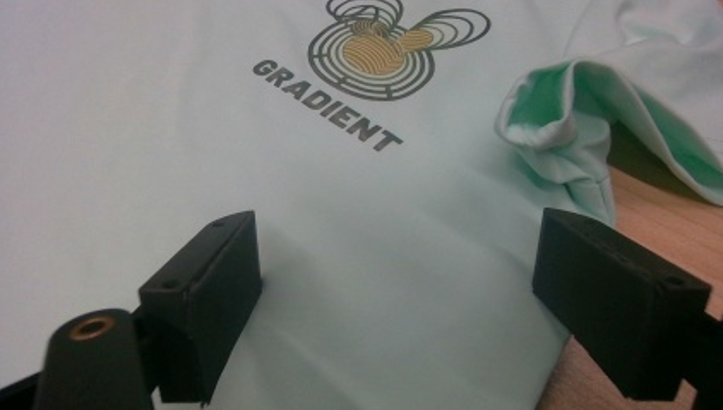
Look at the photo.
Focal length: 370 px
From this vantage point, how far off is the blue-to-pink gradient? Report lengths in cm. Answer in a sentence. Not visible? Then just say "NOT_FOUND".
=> NOT_FOUND
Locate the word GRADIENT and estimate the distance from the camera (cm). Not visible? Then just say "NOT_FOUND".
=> (329, 103), 13.8 cm
